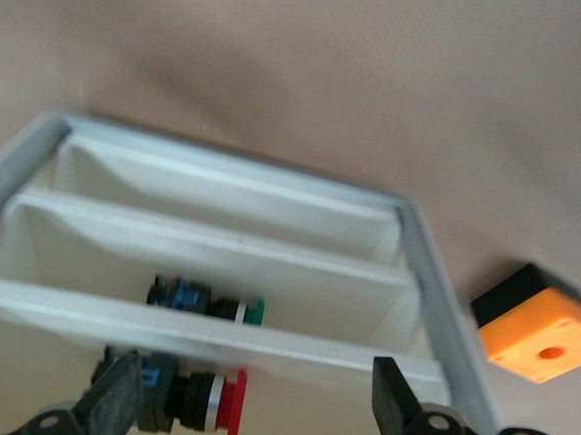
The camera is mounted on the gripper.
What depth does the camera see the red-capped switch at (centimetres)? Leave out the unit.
19.4
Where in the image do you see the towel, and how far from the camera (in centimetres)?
not visible
